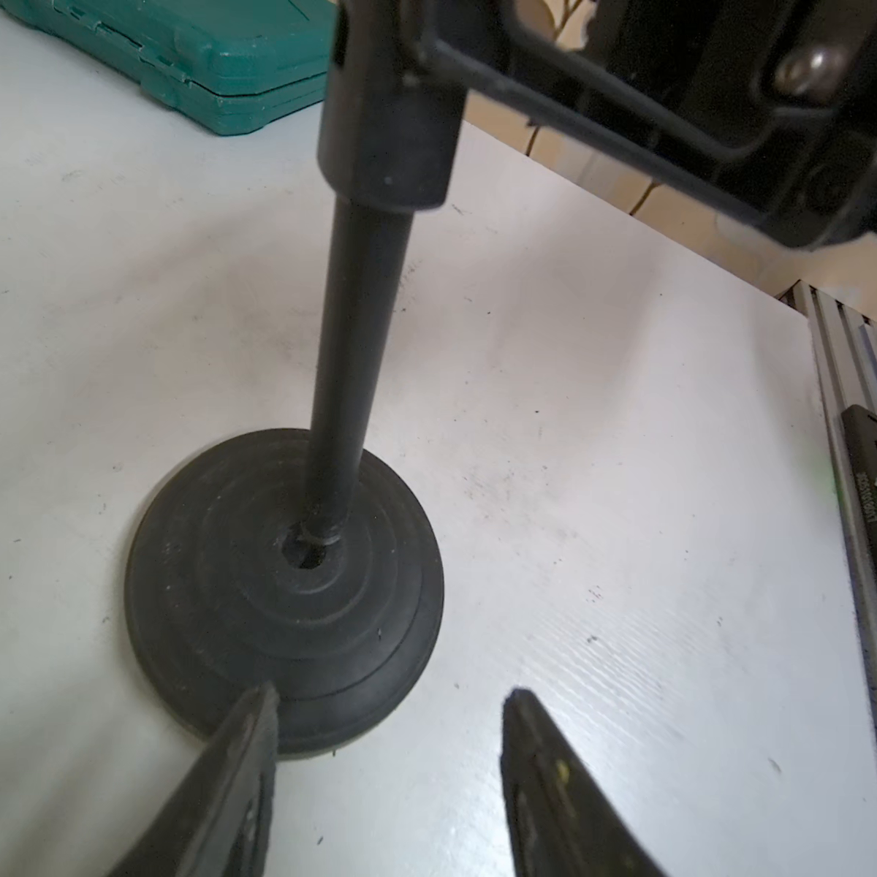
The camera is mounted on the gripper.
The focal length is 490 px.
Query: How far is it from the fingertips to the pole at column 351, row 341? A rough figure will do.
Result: 7 cm
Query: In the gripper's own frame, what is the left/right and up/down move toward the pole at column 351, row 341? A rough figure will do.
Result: 1 cm to the left, 6 cm up
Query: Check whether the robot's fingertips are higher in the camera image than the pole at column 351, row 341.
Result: no
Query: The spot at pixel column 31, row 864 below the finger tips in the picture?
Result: yes
